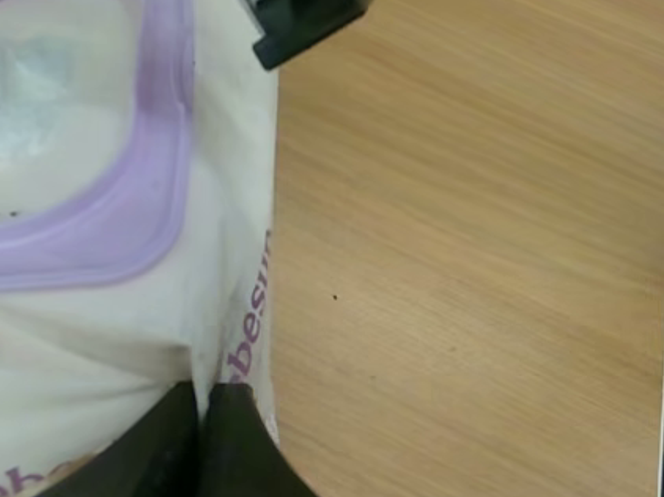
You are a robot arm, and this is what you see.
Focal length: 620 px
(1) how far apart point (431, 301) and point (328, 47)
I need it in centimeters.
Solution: Around 13.2 centimeters.
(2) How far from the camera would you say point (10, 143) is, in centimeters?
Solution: Around 19.9 centimeters.
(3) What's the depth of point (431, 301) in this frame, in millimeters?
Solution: Around 224 millimeters.
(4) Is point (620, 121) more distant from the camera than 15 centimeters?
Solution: Yes.
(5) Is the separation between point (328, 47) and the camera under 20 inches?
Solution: Yes.
